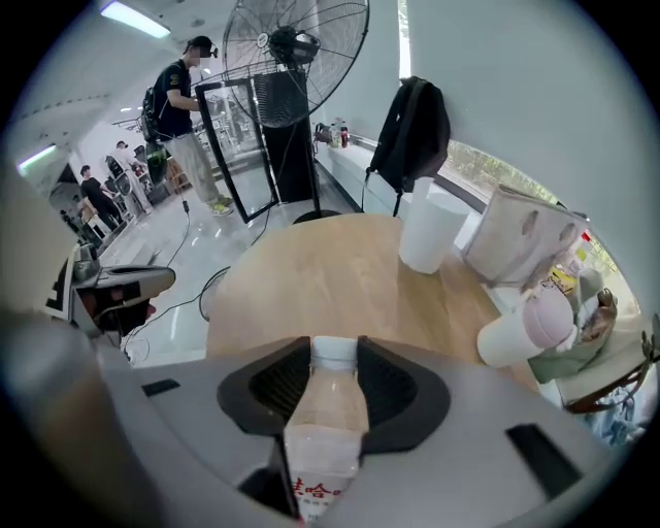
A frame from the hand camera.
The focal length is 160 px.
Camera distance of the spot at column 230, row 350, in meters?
Around 0.190 m.

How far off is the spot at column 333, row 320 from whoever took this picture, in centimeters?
Around 22.0 cm.

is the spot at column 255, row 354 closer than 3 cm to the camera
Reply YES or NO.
NO

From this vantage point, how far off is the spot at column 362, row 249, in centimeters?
Looks like 30.9 cm.

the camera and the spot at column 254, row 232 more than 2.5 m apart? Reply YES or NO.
NO

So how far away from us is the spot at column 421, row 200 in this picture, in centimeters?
Approximately 19.9 cm.

